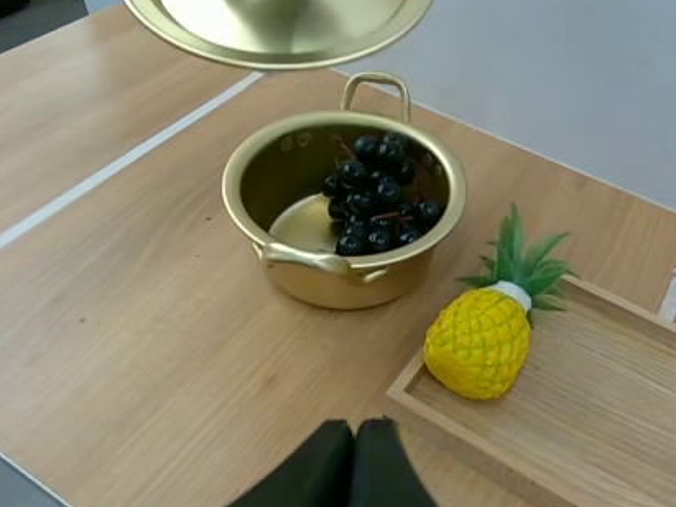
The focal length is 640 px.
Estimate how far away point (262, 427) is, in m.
0.387
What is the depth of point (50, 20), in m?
1.917
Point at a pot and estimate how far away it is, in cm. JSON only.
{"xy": [278, 170], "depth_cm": 48.4}
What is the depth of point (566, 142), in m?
0.574
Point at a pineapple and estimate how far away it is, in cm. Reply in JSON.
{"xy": [476, 351], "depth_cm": 36.3}
